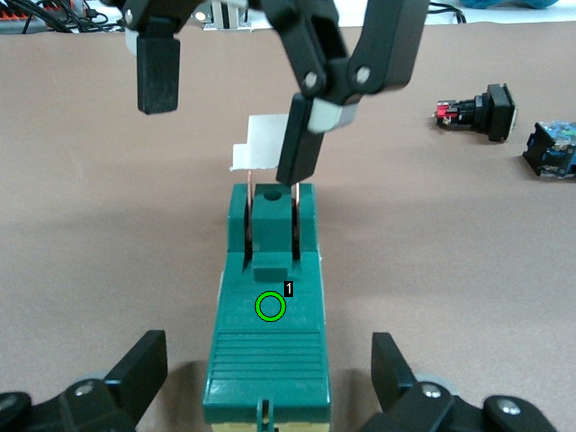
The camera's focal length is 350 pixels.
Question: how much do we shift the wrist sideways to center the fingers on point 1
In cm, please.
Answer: From here, 0.2cm right.

